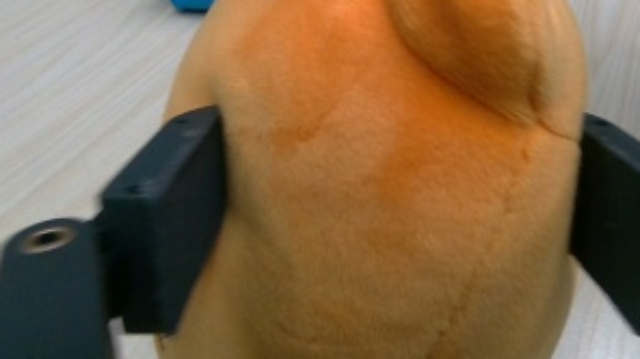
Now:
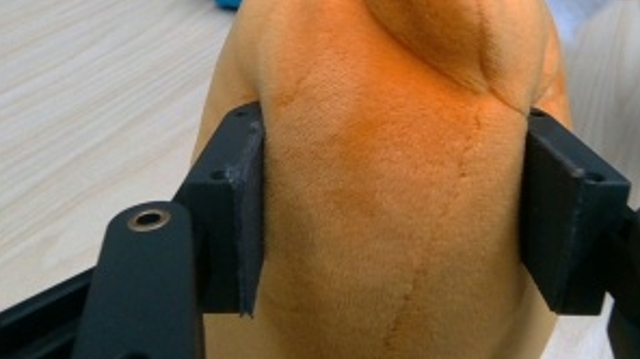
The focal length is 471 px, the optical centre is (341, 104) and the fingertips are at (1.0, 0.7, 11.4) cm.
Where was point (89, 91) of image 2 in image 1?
[49, 116]
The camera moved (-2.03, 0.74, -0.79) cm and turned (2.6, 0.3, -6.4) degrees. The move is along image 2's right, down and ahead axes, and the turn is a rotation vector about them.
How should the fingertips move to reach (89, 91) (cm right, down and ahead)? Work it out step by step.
In image 1: (49, 116)
Lens distortion: small
With the camera's turn undone = (49, 116) rotated by (-2.6, -0.3, 6.4) degrees = (45, 105)
Parallax in x = 45 − 89 = -44 px
Pixels from centre = 45 − 341 = -296 px
Depth = (focal length × move right − pixels from centre × move ahead) ÷ parallax = (471 × (-2.03) − (-296) × (-0.79)) ÷ (-44) = (-956.13 − 233.84) ÷ (-44) = -1189.97 ÷ (-44) = 27.0 cm
Right of the camera ≈ -14.6 cm
Down from the camera ≈ -0.7 cm
From the fingertips = (right, down, depth) − fingertips = (-14.6, -0.7, 27.0) − (1.0, 0.7, 11.4) = (-15.6, -1.4, 15.6) cm
Between the fingers? no
